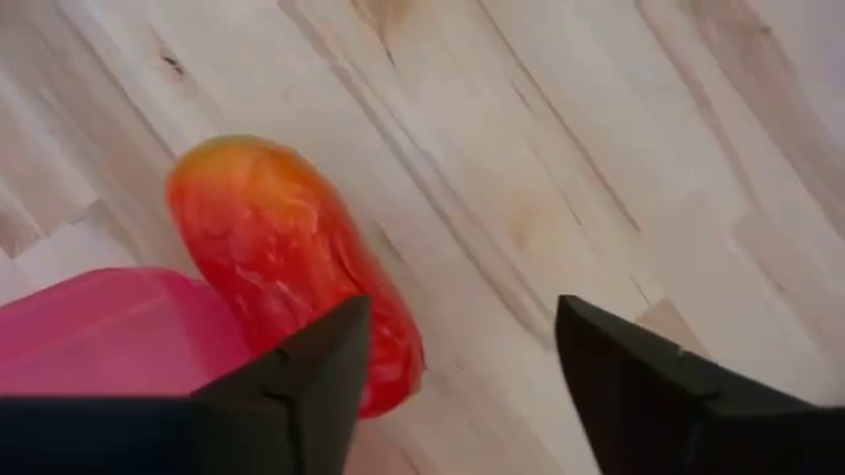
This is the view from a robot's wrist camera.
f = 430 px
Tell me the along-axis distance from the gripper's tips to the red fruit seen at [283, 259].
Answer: 2.7cm
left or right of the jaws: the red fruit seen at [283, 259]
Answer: Left
